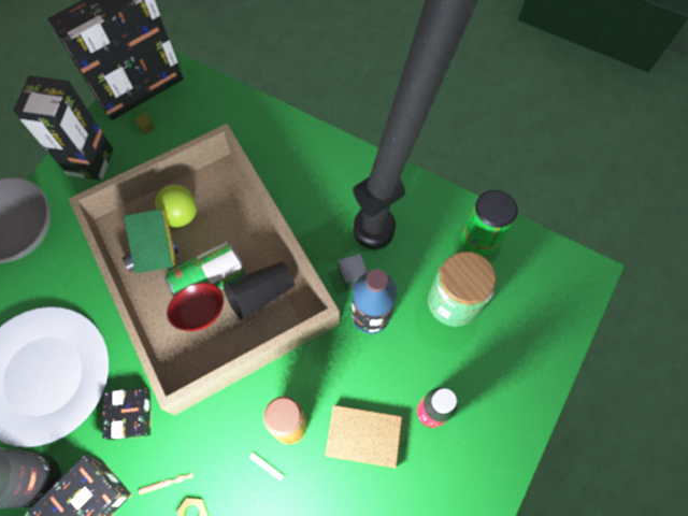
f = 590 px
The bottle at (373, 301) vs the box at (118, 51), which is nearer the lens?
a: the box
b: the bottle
b
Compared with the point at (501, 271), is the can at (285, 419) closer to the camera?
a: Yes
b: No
a
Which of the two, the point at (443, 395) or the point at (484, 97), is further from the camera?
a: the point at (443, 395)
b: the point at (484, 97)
b
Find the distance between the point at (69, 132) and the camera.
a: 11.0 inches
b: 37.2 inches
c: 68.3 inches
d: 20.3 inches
b
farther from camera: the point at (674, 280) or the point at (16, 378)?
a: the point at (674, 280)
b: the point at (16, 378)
a
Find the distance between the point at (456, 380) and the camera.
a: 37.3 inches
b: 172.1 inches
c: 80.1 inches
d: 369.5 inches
a
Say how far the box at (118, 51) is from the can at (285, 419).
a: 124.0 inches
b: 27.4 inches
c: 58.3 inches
b
